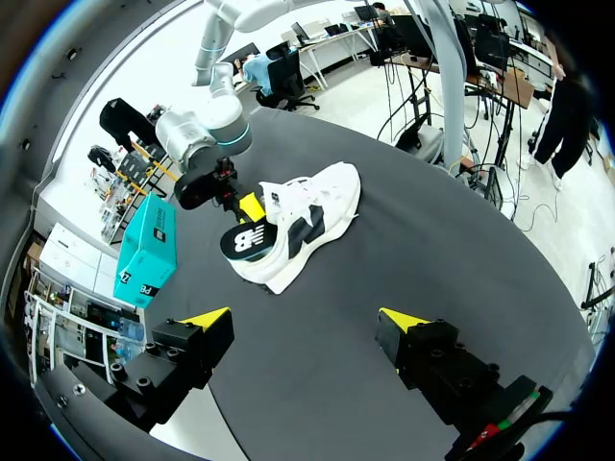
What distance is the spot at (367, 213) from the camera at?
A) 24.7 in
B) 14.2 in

B

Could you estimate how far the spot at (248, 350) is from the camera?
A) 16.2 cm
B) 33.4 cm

B

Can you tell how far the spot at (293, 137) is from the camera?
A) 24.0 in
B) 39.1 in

A

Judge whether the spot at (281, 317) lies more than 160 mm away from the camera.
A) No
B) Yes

B

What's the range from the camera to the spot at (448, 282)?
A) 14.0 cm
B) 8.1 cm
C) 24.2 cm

C

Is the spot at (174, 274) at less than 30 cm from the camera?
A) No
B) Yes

A

